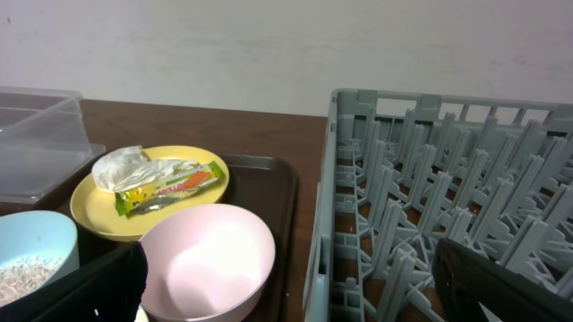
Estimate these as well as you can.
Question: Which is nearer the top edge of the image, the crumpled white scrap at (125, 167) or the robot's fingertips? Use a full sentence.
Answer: The crumpled white scrap at (125, 167) is nearer the top of the image than the robot's fingertips.

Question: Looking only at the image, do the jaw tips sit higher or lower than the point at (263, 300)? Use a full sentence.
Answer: In the image, the jaw tips appear higher than the point at (263, 300).

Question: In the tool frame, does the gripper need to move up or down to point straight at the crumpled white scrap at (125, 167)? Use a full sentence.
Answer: In the end effector's frame, pointing straight at the crumpled white scrap at (125, 167) requires the gripper to move down.

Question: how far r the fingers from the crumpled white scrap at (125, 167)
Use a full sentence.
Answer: The distance separating the crumpled white scrap at (125, 167) from the fingertips is 13.4 inches.

